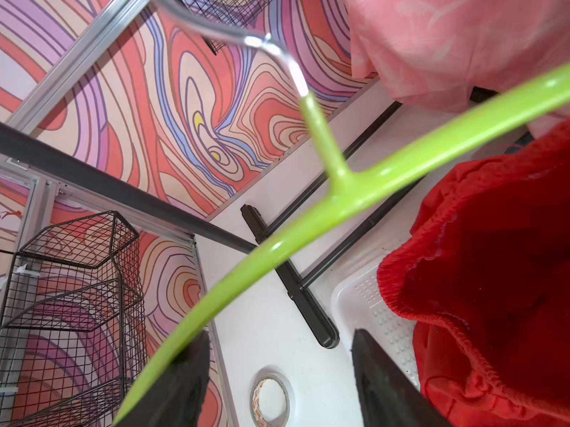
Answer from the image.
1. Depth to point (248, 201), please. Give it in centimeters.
Around 71.7 centimeters.
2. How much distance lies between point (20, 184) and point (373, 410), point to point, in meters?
0.679 meters or so.
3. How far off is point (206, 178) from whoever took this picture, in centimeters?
It's 69.1 centimeters away.
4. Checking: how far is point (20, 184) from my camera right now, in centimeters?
Looks like 46.0 centimeters.
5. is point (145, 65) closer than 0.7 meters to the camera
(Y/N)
Y
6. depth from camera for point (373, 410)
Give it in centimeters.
8.3 centimeters from the camera.
